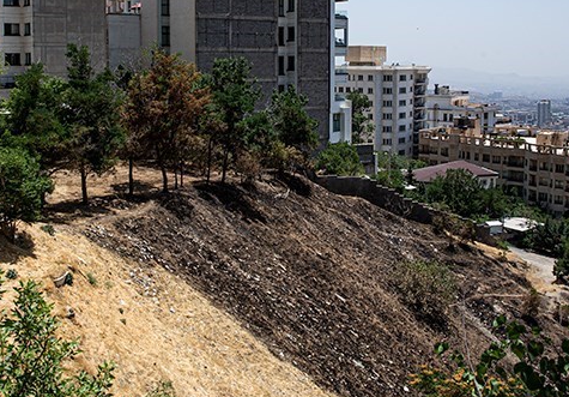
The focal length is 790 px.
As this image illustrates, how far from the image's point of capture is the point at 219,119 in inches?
855

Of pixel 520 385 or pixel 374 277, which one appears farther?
pixel 374 277

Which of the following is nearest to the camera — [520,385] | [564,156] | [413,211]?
[520,385]

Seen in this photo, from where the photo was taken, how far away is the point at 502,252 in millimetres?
27956

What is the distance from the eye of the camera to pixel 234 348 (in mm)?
13709

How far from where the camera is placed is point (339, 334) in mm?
16238

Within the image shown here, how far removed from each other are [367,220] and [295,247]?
5.94 meters

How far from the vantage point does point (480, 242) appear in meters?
28.9

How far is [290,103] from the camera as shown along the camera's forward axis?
86.5ft

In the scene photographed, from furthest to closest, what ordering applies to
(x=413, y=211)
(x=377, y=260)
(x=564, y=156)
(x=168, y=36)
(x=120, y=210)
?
1. (x=564, y=156)
2. (x=168, y=36)
3. (x=413, y=211)
4. (x=377, y=260)
5. (x=120, y=210)

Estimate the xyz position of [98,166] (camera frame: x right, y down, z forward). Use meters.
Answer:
(-4.10, -0.72, 17.51)

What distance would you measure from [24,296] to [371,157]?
3672 centimetres

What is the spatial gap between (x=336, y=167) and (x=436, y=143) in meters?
51.2

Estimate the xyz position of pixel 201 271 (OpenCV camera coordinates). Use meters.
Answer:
(-1.70, 1.50, 16.45)

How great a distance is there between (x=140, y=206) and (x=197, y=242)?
1.86 metres

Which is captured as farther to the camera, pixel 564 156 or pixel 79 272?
pixel 564 156

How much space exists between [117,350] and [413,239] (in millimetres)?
15306

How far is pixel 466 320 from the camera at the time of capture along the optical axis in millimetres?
19712

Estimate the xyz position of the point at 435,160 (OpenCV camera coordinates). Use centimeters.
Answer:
(1507, -383, 7889)

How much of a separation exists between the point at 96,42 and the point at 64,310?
83.1 ft

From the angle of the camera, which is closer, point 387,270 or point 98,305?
point 98,305

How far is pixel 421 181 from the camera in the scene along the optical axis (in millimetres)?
58470

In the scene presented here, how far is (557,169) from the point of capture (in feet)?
213
